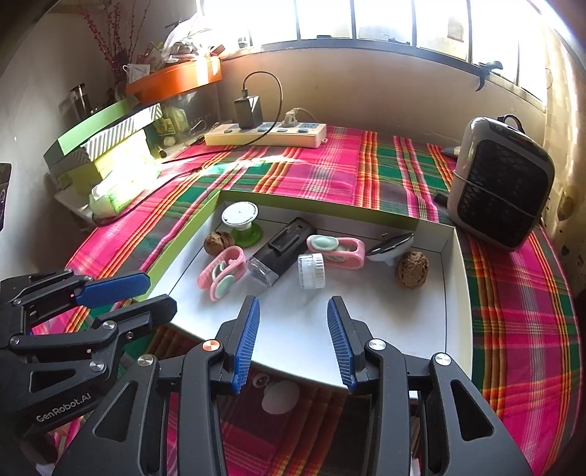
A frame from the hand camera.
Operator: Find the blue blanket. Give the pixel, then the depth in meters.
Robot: not in this picture
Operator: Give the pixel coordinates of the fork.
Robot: not in view
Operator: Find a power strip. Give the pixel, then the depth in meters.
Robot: (270, 137), 0.38m
